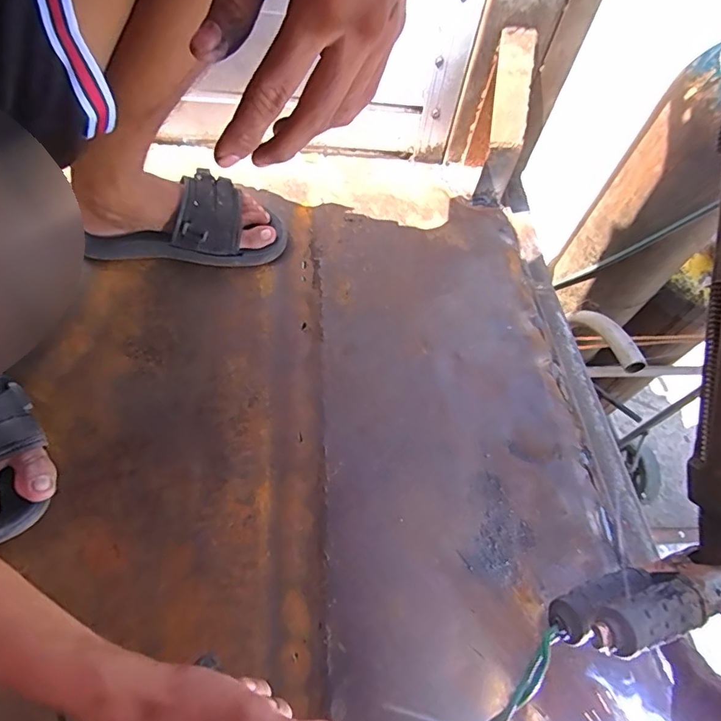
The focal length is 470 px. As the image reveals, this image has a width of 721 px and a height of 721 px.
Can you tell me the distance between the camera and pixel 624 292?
94.5 centimetres

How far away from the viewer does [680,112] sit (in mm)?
736

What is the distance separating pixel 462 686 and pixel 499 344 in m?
0.364

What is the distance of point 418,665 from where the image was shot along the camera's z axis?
0.389m

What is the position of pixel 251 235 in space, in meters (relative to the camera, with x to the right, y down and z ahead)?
(-0.143, -0.162, 0.608)

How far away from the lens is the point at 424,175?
0.775 m

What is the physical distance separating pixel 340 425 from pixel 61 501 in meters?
0.276

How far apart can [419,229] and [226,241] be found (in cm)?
28.4

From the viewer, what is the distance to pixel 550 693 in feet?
1.288

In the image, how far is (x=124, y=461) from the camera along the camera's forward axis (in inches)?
18.10

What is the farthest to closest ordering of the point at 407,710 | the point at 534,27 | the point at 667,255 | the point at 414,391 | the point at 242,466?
the point at 667,255, the point at 534,27, the point at 414,391, the point at 242,466, the point at 407,710

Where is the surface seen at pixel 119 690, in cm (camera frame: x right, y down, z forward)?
(-12.5, 17.1, 23.7)

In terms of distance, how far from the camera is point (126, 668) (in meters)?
0.247

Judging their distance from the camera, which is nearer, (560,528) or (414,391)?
(560,528)

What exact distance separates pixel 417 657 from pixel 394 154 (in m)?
0.709

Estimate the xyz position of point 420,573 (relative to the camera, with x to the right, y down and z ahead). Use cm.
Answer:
(5.5, 19.7, 43.2)

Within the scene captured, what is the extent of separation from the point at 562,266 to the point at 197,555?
91.0 centimetres

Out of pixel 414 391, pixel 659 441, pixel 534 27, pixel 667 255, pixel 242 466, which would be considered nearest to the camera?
pixel 242 466

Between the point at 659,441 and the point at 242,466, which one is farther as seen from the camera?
the point at 659,441

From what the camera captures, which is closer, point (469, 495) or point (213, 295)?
point (469, 495)

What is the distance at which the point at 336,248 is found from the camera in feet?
2.168

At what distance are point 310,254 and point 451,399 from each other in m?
0.280

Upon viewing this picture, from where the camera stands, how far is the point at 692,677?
0.333 meters
